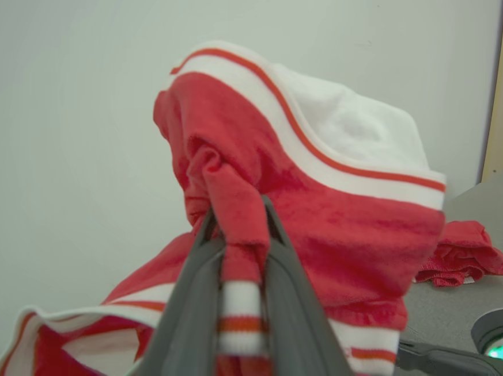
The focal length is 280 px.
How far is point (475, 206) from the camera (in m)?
0.798
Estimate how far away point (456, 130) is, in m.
1.232
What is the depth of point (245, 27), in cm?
64.2
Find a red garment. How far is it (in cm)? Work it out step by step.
Position in the image: (465, 257)
Opposite edges: (454, 221), (465, 278)
Size in the image = sqrt((465 - 454)**2 + (278 - 221)**2) = 58 px
Real size ~ 11.0 cm
Distance = focal length * real size / size in the image = 280 * 11.0 / 58 = 53.1 cm
